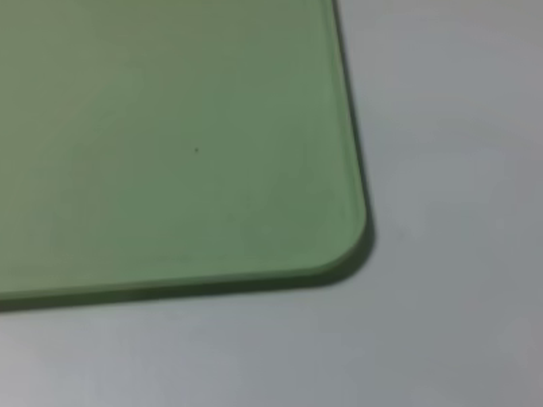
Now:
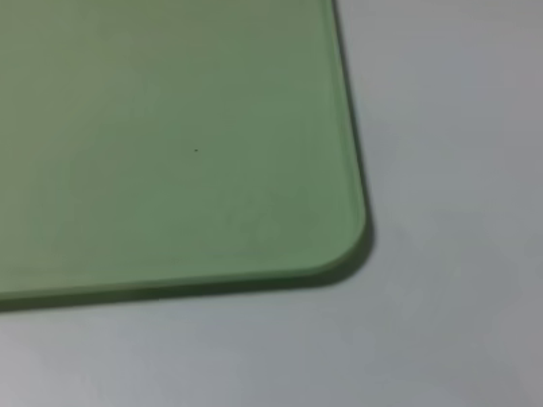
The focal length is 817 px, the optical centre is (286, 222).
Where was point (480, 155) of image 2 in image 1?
[480, 155]
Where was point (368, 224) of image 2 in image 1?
[369, 224]
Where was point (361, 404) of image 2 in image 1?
[362, 405]
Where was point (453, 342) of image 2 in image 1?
[453, 343]
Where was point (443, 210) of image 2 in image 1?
[444, 210]
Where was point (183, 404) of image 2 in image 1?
[183, 405]
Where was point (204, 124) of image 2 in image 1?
[203, 124]
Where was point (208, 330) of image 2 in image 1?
[208, 330]
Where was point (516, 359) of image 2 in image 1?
[517, 359]
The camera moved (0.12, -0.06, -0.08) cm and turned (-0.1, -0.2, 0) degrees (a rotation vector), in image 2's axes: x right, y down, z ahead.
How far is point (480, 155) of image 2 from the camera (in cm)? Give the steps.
In image 1: (480, 155)
Lens distortion: small
Without the rotation = (480, 155) rotated by (0.1, 0.2, 0) degrees = (483, 154)
Parallax in x = 483 - 480 = 3 px, too small to triangulate
Depth ≈ 44.4 cm
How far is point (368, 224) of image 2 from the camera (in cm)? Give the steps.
In image 1: (369, 224)
Lens distortion: small
Without the rotation = (369, 224) rotated by (0.1, 0.2, 0) degrees = (372, 223)
Parallax in x = 372 - 368 = 4 px, too small to triangulate
Depth ≈ 42.0 cm
